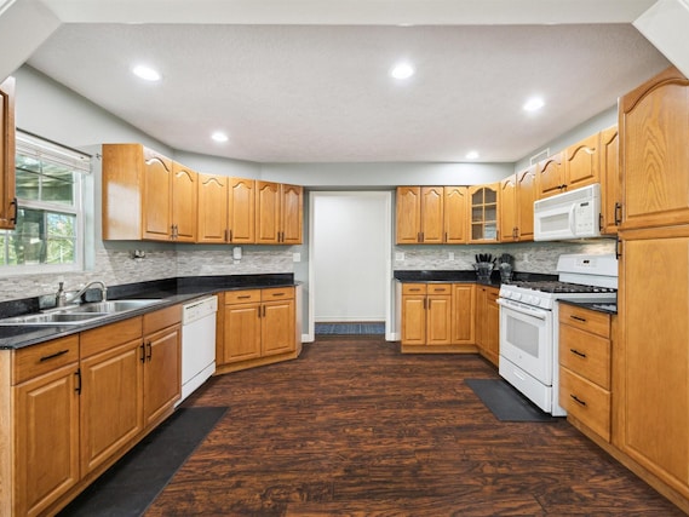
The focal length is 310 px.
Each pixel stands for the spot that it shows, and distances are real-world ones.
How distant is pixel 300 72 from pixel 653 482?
3.14 meters

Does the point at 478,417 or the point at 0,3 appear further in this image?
the point at 478,417

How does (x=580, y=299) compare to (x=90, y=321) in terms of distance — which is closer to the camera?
(x=90, y=321)

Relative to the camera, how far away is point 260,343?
3.51m

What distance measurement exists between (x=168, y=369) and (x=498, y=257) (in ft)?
13.2

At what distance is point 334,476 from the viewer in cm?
174

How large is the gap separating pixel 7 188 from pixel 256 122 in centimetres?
181

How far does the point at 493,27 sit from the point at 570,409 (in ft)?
8.31

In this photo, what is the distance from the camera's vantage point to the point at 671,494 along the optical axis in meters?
1.49

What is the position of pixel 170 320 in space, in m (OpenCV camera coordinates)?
(-1.32, 0.47, 2.42)

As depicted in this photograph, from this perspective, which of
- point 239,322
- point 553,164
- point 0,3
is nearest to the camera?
point 0,3

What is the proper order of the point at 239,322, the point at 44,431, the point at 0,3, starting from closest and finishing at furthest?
the point at 0,3 < the point at 44,431 < the point at 239,322

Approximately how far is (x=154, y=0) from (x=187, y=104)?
1461mm

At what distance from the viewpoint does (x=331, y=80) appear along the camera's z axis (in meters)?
2.17

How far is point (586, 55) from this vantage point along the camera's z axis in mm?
1830

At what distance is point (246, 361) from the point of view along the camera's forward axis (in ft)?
11.4

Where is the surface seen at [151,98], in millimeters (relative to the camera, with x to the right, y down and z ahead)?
(-1496, -1248, 2498)

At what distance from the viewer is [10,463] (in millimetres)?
1327

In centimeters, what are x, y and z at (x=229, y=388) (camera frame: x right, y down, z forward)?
(-107, 121, 297)

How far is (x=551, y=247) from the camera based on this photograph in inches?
130

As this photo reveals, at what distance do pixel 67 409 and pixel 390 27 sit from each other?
2.52 meters

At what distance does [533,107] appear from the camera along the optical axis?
2.51 metres

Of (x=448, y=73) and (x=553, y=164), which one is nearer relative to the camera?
(x=448, y=73)
